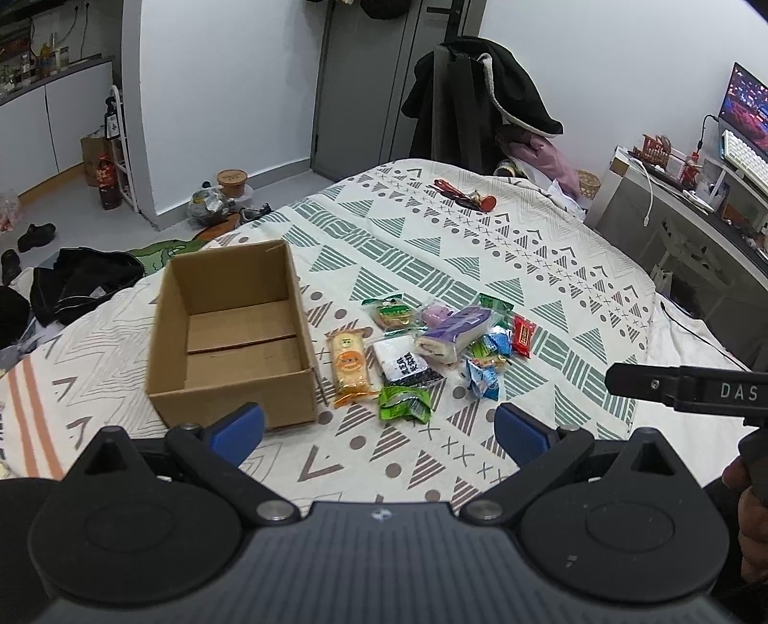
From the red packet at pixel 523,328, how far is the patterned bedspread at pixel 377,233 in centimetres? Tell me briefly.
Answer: Just about 31.1 cm.
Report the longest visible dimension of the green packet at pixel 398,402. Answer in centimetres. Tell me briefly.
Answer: About 5.5 cm, I think.
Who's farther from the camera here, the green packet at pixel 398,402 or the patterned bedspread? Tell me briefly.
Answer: The patterned bedspread.
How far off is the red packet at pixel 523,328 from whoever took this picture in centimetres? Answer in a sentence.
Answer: That's 47.8 cm.
